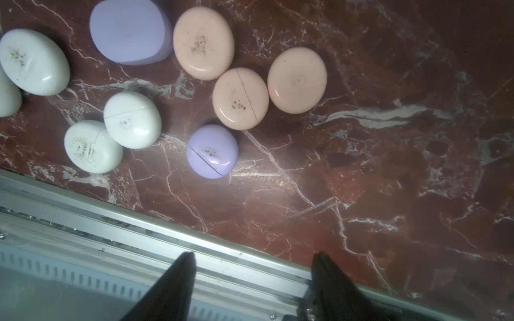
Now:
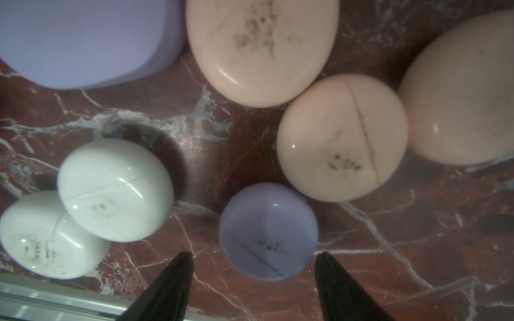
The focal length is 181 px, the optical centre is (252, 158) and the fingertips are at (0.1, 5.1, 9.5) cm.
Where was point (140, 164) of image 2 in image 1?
[147, 102]
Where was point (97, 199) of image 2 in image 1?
[123, 118]
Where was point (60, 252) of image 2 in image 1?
[97, 151]
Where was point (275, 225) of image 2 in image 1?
[213, 141]
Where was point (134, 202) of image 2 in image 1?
[141, 122]
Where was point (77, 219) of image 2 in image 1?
[110, 130]
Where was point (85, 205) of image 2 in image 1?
[116, 121]
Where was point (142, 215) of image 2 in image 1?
[145, 130]
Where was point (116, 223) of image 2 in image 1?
[130, 133]
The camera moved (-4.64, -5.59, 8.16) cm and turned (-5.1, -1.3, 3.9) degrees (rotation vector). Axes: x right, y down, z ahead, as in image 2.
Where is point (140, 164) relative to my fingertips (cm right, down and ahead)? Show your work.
In image 1: (147, 102)
Lens distortion: small, but non-square pixels can throw off triangulation
Estimated depth ≈ 7.8 cm
Right of the camera = (x − centre x) × depth / focal length = (140 − 252) × 7.8 / 181 = -4.8 cm
Down from the camera = (y − centre y) × depth / focal length = (164 − 158) × 7.8 / 181 = 0.3 cm
Offset = (right, down, depth) − fingertips = (-4.8, 0.3, 7.8) − (0.1, 5.1, 9.5) = (-4.9, -4.8, -1.7) cm
Between the fingers? no
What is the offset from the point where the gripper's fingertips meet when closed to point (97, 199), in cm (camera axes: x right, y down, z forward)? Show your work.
In image 1: (123, 118)
Lens distortion: small, but non-square pixels can throw off triangulation
Estimated depth ≈ 7.8 cm
Right of the camera = (x − centre x) × depth / focal length = (97 − 252) × 7.8 / 181 = -6.7 cm
Down from the camera = (y − centre y) × depth / focal length = (199 − 158) × 7.8 / 181 = 1.8 cm
Offset = (right, down, depth) − fingertips = (-6.7, 1.8, 7.8) − (0.1, 5.1, 9.5) = (-6.8, -3.3, -1.7) cm
Between the fingers? no
